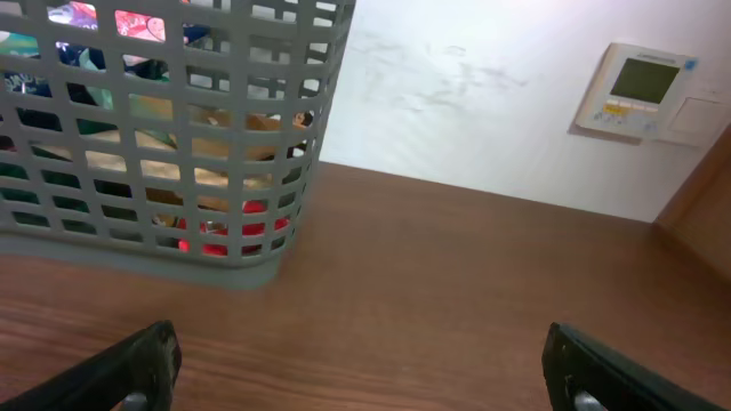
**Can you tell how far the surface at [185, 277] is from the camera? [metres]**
0.330 metres

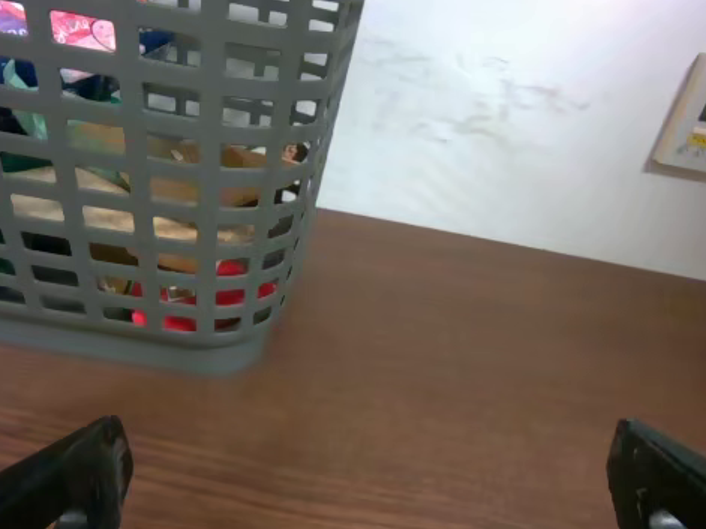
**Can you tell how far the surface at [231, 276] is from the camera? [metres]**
0.288 metres

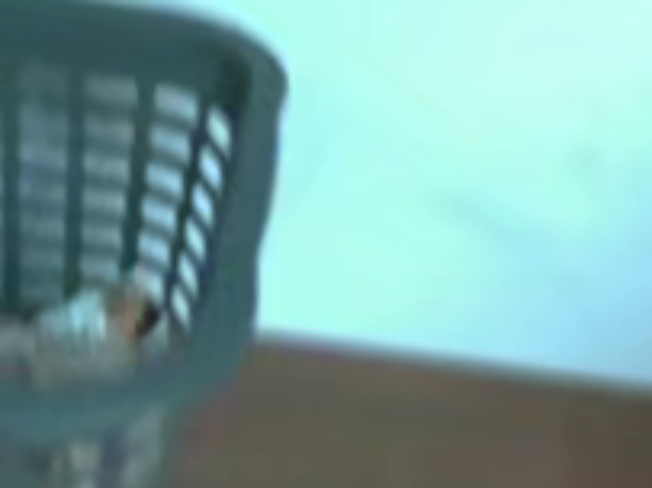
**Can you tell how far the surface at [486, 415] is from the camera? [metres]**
0.738 metres

